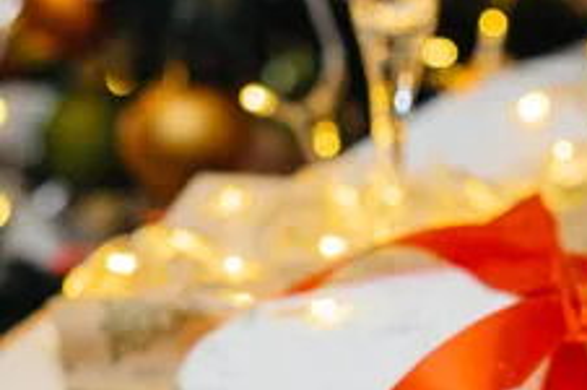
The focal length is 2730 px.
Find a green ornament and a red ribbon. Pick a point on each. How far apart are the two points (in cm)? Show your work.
Green ornament: pixel (81, 139), depth: about 149.7 cm
Red ribbon: pixel (515, 360), depth: about 94.3 cm
Gap in the image plane: about 27.1 cm
Depth gap = 149.7 - 94.3 = 55.4 cm
Total distance = sqrt(gap in the image plane^2 + depth gap^2) = sqrt(27.1^2 + 55.4^2) = 61.7 cm
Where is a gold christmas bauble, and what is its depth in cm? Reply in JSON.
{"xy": [180, 133], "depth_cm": 143.3}
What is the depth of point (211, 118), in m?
1.437
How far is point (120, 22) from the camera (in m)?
1.469
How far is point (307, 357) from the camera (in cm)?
97.6
